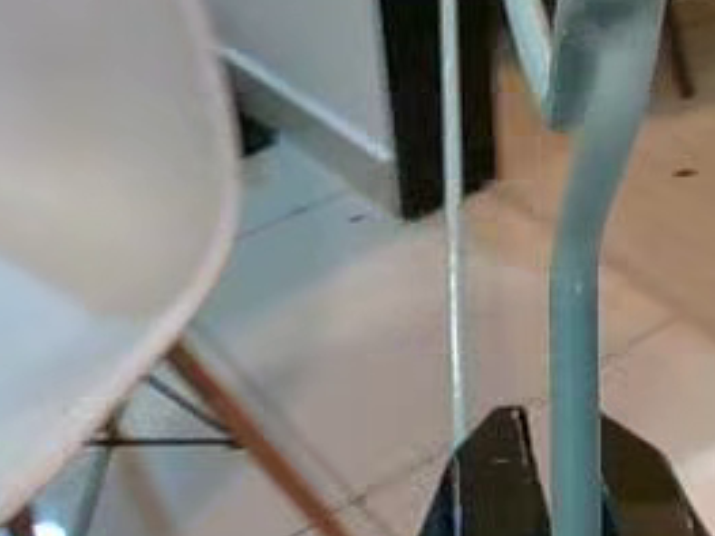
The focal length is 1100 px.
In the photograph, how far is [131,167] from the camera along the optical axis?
799 mm

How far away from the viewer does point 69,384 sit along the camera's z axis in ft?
2.730

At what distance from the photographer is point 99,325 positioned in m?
0.841

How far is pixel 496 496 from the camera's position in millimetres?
83

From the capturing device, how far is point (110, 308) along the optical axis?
0.836 metres

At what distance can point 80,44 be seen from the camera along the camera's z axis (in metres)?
0.811

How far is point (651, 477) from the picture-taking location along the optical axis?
0.284 feet
